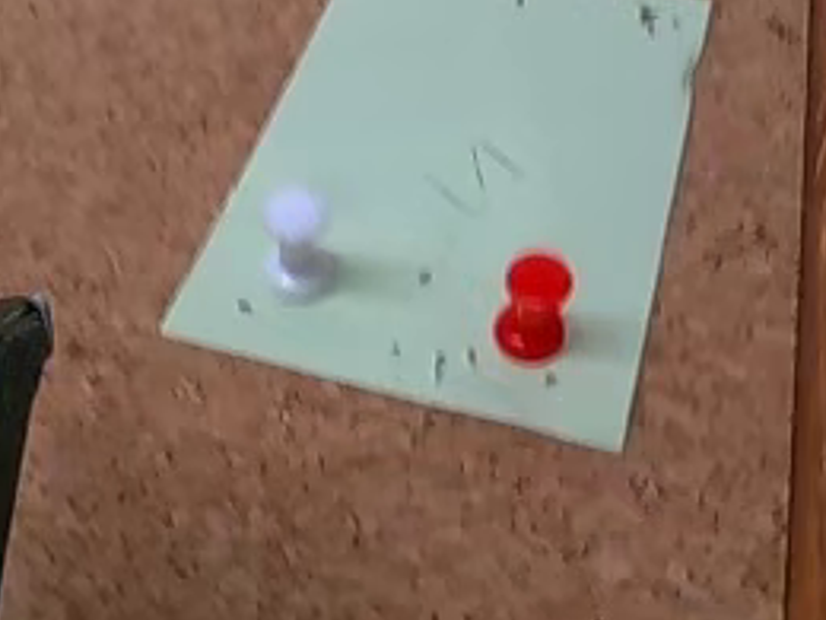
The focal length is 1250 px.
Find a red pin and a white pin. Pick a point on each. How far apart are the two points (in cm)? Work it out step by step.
Red pin: pixel (538, 278), depth ≈ 13.4 cm
White pin: pixel (300, 268), depth ≈ 13.7 cm
Offset across the image ≈ 2.6 cm
Depth offset = 13.7 - 13.4 = 0.3 cm
Total distance = √(offset across the image² + depth offset²) = √(2.6² + 0.3²) = 2.6 cm
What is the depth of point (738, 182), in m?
0.152
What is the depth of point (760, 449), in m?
0.127
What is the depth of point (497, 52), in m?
0.167
